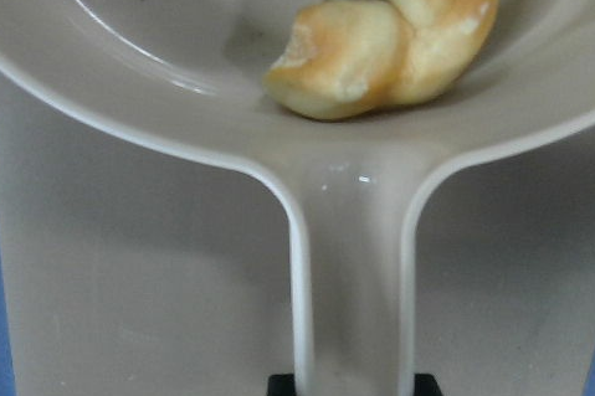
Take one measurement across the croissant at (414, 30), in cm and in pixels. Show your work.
True size ≈ 6.2 cm
Endpoints: (279, 58), (494, 15)
Size in pixels = √((494 − 279)² + (58 − 15)²) = 219 px
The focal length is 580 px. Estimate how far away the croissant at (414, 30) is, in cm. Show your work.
Distance = focal length × true size ÷ size in pixels = 580 × 6.2 ÷ 219 = 16.4 cm
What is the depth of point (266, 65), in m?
0.185
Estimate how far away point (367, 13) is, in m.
0.164
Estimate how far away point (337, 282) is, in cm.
16.2
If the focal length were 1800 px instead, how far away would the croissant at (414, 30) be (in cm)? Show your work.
Distance = focal length × true size ÷ size in pixels = 1800 × 6.2 ÷ 219 = 51.0 cm
